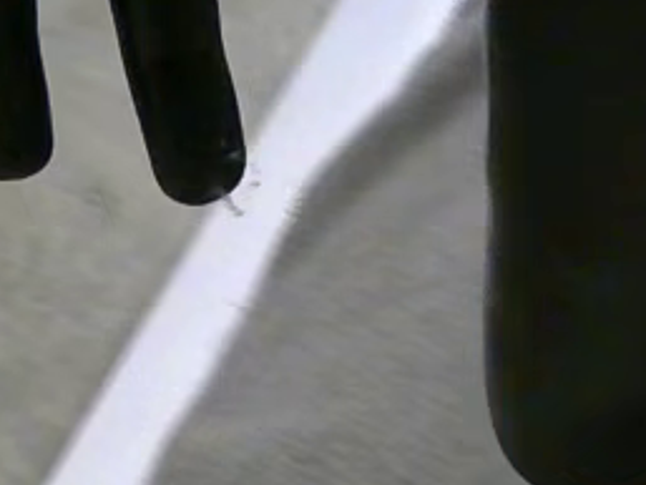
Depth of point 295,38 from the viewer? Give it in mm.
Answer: 886 millimeters.
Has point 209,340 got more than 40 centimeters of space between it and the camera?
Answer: Yep.
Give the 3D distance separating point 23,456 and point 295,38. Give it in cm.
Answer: 47.1 centimeters.
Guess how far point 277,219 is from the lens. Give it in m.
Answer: 0.602 meters.
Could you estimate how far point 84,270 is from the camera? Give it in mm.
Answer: 636 millimeters.
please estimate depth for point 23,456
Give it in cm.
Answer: 55.4 centimeters.
